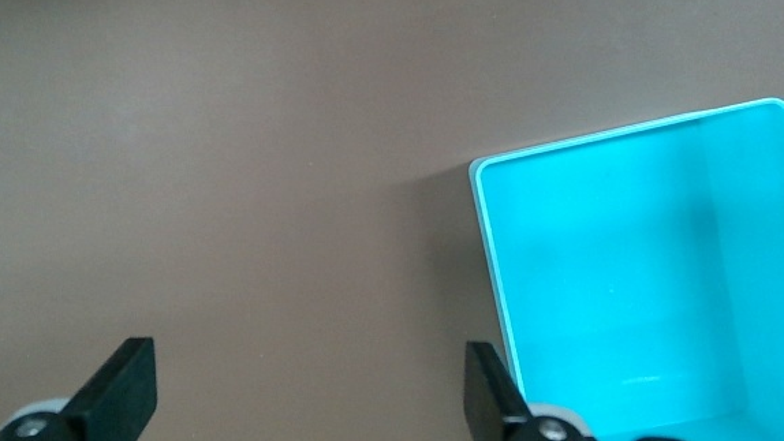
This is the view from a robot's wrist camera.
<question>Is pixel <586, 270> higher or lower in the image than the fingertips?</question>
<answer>higher</answer>
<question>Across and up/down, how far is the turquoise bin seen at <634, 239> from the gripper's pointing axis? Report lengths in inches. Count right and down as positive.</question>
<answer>[+11.4, +2.2]</answer>
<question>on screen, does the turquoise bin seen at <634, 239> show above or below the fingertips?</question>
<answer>above</answer>
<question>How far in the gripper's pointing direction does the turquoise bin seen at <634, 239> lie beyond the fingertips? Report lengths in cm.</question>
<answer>33.9</answer>
